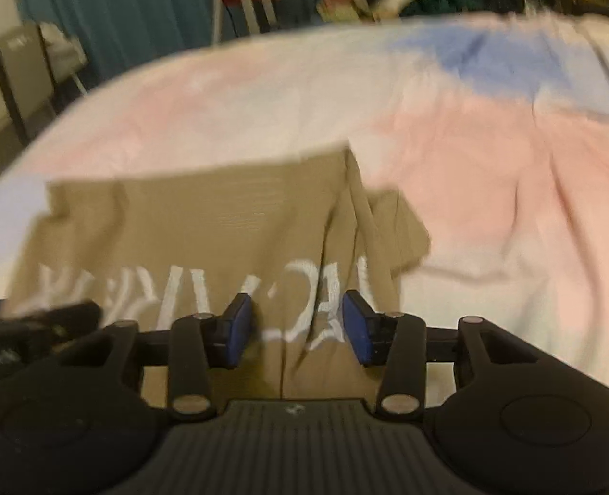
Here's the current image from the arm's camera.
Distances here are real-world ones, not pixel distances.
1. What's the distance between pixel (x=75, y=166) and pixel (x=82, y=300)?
Around 291 millimetres.
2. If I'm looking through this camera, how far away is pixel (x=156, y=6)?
Around 1267 millimetres.
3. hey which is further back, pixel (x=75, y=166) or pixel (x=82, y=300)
Pixel (x=75, y=166).
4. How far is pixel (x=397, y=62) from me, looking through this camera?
Around 390 millimetres.
